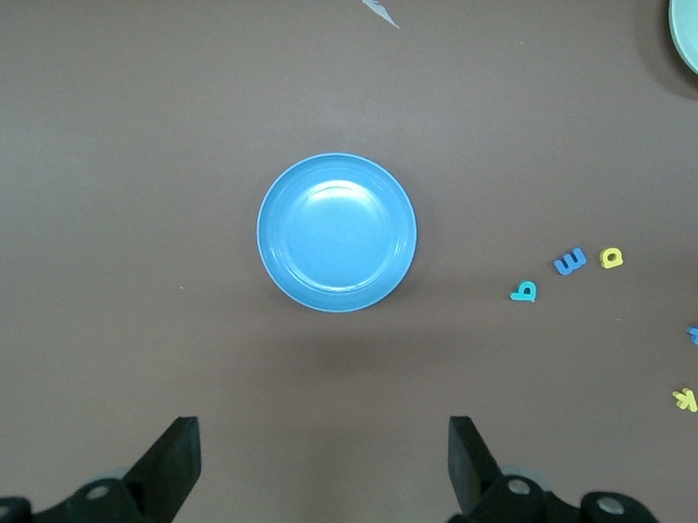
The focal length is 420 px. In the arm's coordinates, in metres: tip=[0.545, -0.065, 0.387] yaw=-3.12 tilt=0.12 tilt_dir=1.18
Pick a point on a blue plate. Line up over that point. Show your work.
Blue plate: at (335, 223)
Where the gripper would land: (358, 256)
Error right in the image ~ -0.028 m
Error up in the image ~ 0.043 m
Image right, in the arm's axes = (cos(yaw), sin(yaw)) = (cos(-3.12), sin(-3.12)) = (-1.000, -0.022)
Image up, in the arm's axes = (-sin(yaw), cos(yaw)) = (0.022, -1.000)
Move = error right * image right + error up * image up = -0.028 * (-1.000, -0.022) + 0.043 * (0.022, -1.000) = (0.029, -0.042) m
Goal = tip + move = (0.545, -0.065) + (0.029, -0.042) = (0.574, -0.107) m
Length of the move = sqrt(0.029**2 + (-0.042)**2) = 0.051 m
Lined up before moving (within 0.02 m)? 0.051 >= 0.02, so no
